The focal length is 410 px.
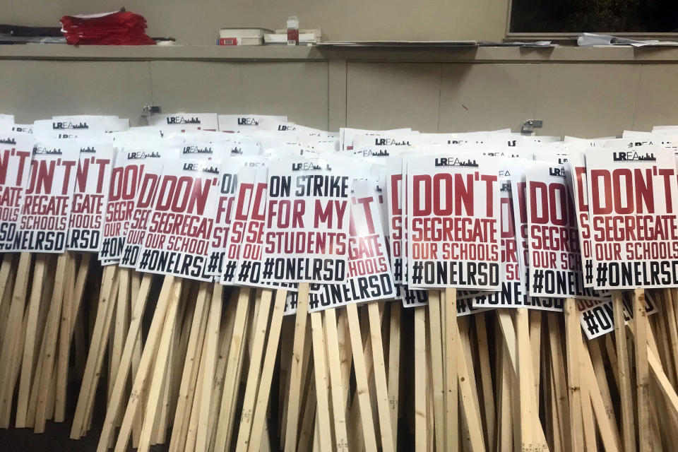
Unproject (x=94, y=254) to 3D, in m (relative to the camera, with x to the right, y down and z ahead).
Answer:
(-1.07, 0.13, 1.79)

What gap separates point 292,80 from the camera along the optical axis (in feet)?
6.97

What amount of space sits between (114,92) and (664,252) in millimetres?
2572

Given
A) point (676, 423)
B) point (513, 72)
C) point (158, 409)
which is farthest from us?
point (513, 72)

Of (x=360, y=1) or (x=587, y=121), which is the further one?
(x=360, y=1)

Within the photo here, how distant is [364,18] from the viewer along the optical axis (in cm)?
248

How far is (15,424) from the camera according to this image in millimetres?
1681

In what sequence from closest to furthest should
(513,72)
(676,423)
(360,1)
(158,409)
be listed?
(676,423), (158,409), (513,72), (360,1)

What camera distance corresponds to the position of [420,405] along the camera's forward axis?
4.37ft

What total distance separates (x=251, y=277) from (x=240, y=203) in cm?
27

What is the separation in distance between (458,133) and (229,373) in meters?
1.47

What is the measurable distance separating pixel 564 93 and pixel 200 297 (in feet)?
6.40

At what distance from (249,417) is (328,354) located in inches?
12.9

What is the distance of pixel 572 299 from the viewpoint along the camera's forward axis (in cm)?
133

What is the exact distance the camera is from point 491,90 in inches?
80.7

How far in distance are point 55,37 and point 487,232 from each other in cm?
261

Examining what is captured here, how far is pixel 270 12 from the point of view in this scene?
8.21ft

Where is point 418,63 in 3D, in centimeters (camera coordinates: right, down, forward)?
(40, -82, 205)

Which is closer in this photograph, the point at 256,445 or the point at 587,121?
the point at 256,445

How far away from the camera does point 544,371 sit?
1465mm

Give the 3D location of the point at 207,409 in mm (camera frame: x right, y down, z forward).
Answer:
(-445, 623, 1382)

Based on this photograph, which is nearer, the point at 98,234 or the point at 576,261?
the point at 576,261

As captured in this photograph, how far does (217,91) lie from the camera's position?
85.4 inches
